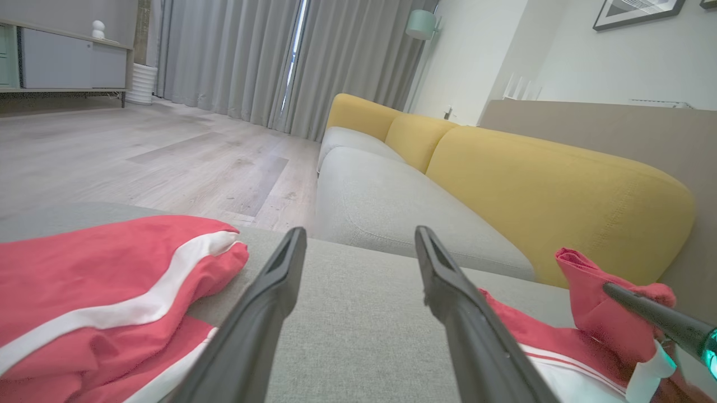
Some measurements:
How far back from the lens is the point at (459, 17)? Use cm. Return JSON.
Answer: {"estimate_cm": 250.6}
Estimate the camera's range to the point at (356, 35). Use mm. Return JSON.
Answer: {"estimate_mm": 3192}
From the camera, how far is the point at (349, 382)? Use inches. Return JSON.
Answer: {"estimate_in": 8.2}
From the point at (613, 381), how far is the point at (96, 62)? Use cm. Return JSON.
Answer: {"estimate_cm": 288.3}
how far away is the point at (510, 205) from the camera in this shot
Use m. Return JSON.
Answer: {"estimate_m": 0.944}
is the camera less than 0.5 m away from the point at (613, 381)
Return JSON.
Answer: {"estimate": true}
